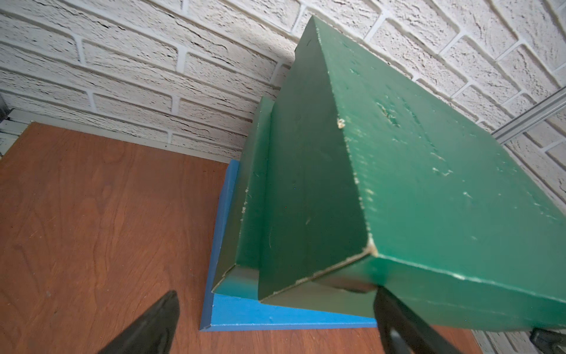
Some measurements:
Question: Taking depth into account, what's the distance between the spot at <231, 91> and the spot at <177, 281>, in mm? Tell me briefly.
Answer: The distance separating the spot at <231, 91> and the spot at <177, 281> is roughly 350 mm.

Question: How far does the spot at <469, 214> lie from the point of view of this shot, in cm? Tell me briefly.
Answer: The spot at <469, 214> appears at a camera distance of 12.0 cm.

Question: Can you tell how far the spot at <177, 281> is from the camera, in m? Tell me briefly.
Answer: The camera sees the spot at <177, 281> at a depth of 0.336 m.

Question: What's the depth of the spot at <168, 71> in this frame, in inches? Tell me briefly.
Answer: From the viewpoint of this photo, the spot at <168, 71> is 14.4 in away.

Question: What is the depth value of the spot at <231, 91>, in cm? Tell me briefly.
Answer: The z-distance from the camera to the spot at <231, 91> is 41.2 cm.

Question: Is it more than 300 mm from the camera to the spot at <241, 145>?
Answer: yes

